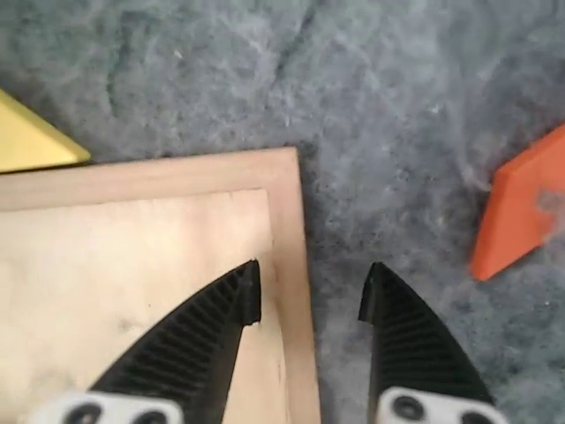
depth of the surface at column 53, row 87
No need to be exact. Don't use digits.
one hundred thirteen millimetres

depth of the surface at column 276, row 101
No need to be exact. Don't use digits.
one hundred eighteen millimetres

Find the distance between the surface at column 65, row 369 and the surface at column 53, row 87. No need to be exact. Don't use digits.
ninety-one millimetres

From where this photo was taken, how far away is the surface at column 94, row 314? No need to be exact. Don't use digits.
one hundred twenty-eight millimetres

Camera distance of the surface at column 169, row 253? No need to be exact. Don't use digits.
one hundred twenty-seven millimetres

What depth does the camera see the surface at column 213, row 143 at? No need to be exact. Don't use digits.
one hundred nineteen millimetres

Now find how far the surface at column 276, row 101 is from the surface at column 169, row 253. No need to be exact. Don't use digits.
fifty-eight millimetres

